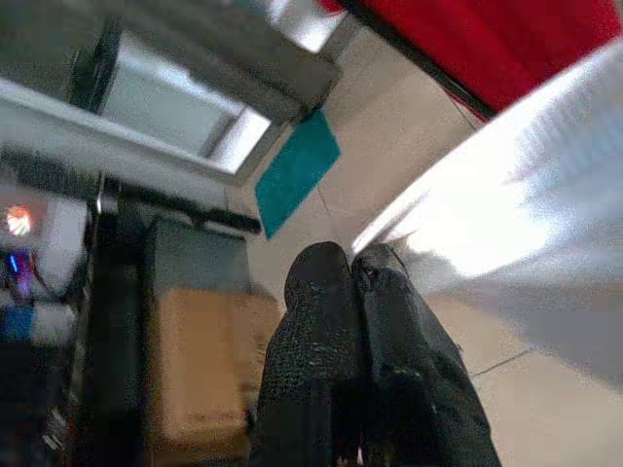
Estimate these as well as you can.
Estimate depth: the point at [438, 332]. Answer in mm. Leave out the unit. 67
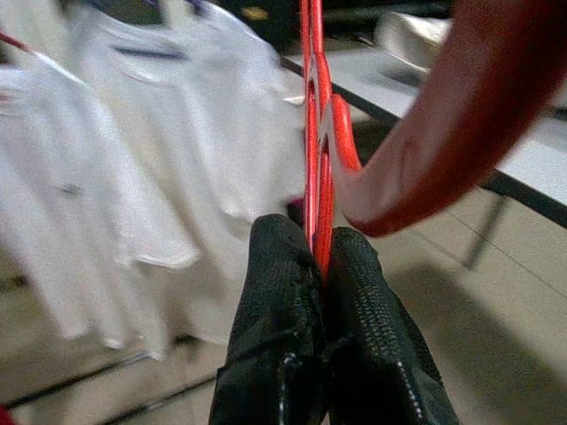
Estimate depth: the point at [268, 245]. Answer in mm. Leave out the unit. 75
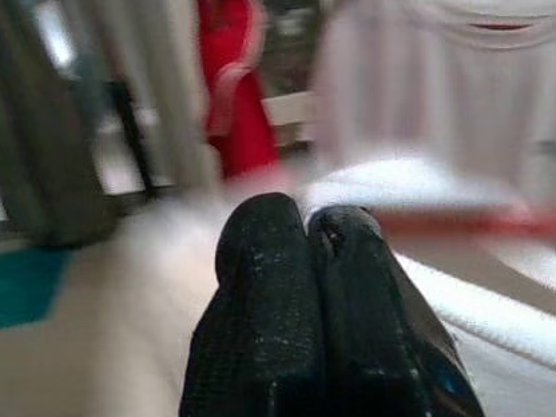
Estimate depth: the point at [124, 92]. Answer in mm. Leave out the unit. 632
